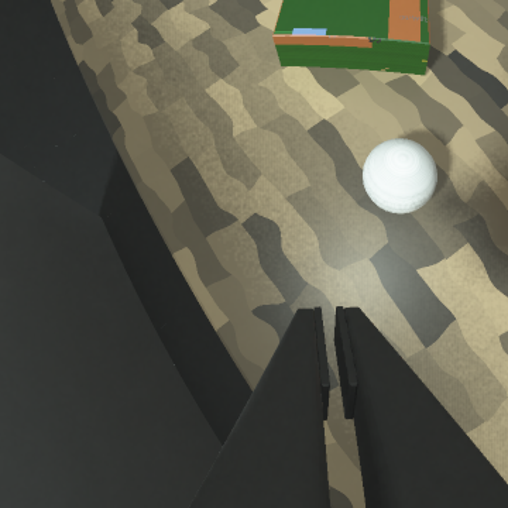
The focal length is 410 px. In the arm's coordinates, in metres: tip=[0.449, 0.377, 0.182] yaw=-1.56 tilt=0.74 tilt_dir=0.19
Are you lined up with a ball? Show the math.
Ball: pixel (400, 175)
Spot straight below the gripper: (341, 341)
Gap right in the image ≈ 0.032 m
Gap up in the image ≈ 0.075 m
Image right, in the arm's axes = (cos(yaw), sin(yaw)) = (cos(-1.56), sin(-1.56)) = (0.011, -1.000)
Image up, in the arm's axes = (-sin(yaw), cos(yaw)) = (1.000, 0.011)
Move = gap right × image right + gap up × image up = 0.032 × (0.011, -1.000) + 0.075 × (1.000, 0.011) = (0.075, -0.031) m
Target = tip + move = (0.449, 0.377) + (0.075, -0.031) = (0.524, 0.346) m
Length of the move = √(0.075² + (-0.031)²) = 0.081 m
Lined up (within 0.02 m)? 0.081 ≥ 0.02, so no
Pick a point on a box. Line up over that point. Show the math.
Box: pixel (354, 34)
Spot straight below the gripper: (341, 341)
Gap right in the image ≈ 0.019 m
Gap up in the image ≈ 0.178 m
Image right, in the arm's axes = (cos(yaw), sin(yaw)) = (cos(-1.56), sin(-1.56)) = (0.011, -1.000)
Image up, in the arm's axes = (-sin(yaw), cos(yaw)) = (1.000, 0.011)
Move = gap right × image right + gap up × image up = 0.019 × (0.011, -1.000) + 0.178 × (1.000, 0.011) = (0.178, -0.017) m
Target = tip + move = (0.449, 0.377) + (0.178, -0.017) = (0.627, 0.360) m
Length of the move = √(0.178² + (-0.017)²) = 0.179 m
Already lined up (within 0.02 m)? 0.179 ≥ 0.02, so no
